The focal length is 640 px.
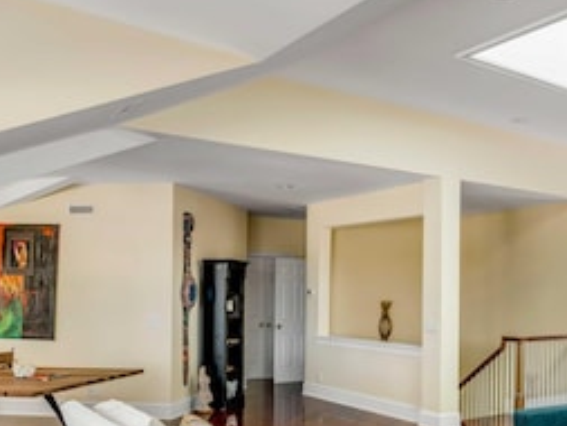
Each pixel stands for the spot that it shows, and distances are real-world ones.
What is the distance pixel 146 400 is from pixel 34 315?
1582 mm

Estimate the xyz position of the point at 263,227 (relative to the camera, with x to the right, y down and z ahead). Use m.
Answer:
(-0.25, 0.26, 10.31)

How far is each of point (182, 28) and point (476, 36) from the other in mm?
1918

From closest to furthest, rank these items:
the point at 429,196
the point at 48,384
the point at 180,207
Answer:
1. the point at 48,384
2. the point at 429,196
3. the point at 180,207

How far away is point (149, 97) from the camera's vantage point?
3.93 metres

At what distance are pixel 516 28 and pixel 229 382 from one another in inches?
218

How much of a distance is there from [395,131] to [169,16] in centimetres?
308

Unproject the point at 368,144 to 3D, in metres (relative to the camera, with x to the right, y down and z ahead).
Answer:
(0.81, -0.61, 5.98)

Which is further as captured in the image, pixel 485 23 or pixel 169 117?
pixel 169 117

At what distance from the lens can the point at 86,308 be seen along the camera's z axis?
25.3 ft

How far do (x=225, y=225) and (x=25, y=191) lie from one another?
2411 mm

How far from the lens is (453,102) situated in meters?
5.83

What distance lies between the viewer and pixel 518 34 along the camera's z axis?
4184 millimetres

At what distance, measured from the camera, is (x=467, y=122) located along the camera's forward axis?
258 inches

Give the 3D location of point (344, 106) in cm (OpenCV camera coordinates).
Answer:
(58, -93, 590)

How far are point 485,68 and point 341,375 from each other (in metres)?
4.44

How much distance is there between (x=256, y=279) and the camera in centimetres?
1040

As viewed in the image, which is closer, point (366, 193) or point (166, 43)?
point (166, 43)

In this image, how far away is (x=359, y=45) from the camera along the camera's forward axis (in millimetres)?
4672

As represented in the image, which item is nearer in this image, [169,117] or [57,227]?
[169,117]

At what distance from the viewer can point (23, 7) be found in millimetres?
3561

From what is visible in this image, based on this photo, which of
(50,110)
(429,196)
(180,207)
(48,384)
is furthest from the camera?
(180,207)

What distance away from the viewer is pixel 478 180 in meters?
6.62
